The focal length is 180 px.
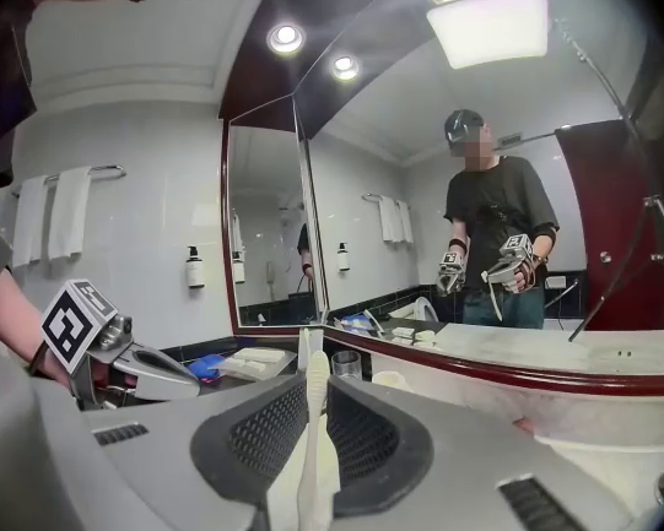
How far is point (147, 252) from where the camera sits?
523 mm

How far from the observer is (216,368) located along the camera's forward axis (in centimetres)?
50.8

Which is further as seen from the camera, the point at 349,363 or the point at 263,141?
the point at 263,141

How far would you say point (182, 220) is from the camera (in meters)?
0.618

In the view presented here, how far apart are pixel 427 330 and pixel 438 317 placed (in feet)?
3.494

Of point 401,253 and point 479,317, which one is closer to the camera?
point 479,317

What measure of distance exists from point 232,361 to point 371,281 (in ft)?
3.278

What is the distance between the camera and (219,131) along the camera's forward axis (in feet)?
2.386

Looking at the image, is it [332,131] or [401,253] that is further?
[401,253]

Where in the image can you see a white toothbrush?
[306,480]

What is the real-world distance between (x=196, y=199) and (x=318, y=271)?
0.611 m

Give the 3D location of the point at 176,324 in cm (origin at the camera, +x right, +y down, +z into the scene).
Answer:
(-60.8, 22.1, 55.8)

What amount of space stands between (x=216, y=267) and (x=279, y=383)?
75.5 cm

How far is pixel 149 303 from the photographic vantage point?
0.505 m

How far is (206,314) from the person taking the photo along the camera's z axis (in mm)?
639

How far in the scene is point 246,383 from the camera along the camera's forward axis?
0.475 m

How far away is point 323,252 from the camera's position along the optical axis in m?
1.039

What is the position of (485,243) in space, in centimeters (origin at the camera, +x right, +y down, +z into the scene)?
(68.1, -10.9, 70.0)
